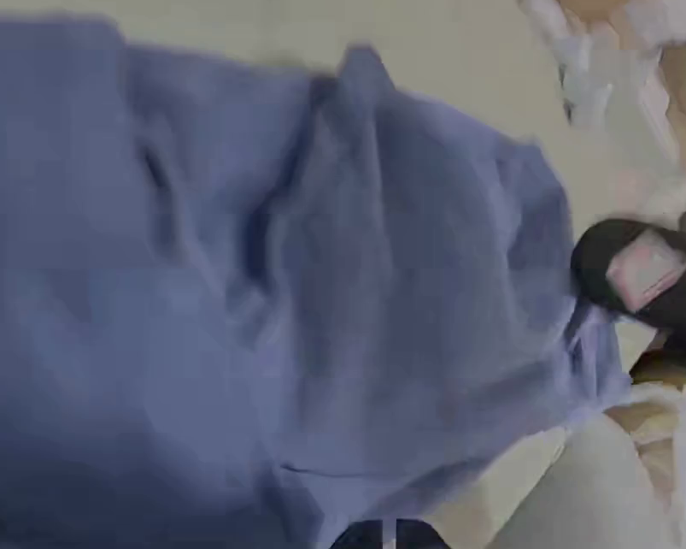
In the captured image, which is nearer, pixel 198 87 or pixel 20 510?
pixel 20 510

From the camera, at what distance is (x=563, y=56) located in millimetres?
571

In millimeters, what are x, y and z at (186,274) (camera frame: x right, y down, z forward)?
(-46, 0, 140)

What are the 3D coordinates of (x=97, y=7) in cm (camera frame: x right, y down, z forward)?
(-9.2, -10.0, 15.1)

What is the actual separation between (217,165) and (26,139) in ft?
0.207

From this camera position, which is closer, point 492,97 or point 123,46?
point 123,46

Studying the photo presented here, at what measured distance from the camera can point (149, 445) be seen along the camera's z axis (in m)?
0.119

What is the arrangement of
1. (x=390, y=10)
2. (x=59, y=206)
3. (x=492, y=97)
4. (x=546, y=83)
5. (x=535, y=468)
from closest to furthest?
(x=59, y=206), (x=535, y=468), (x=390, y=10), (x=492, y=97), (x=546, y=83)

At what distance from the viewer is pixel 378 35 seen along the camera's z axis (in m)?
0.278

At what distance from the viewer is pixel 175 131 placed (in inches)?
6.05

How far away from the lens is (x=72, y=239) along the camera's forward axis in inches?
4.82

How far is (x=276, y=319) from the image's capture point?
157 millimetres

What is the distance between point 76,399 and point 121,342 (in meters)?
0.020

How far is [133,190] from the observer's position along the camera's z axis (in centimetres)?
13.7

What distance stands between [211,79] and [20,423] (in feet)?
0.428

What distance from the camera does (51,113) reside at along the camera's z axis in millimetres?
129

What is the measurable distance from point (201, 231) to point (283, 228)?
29 millimetres

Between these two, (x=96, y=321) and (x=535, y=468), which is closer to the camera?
(x=96, y=321)

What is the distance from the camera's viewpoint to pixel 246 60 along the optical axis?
193mm

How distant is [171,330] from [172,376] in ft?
0.043

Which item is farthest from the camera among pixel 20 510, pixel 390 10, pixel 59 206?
pixel 390 10

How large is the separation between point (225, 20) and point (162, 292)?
5.09 inches

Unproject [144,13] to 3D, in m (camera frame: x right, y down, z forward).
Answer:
(-0.078, -0.103, 0.165)
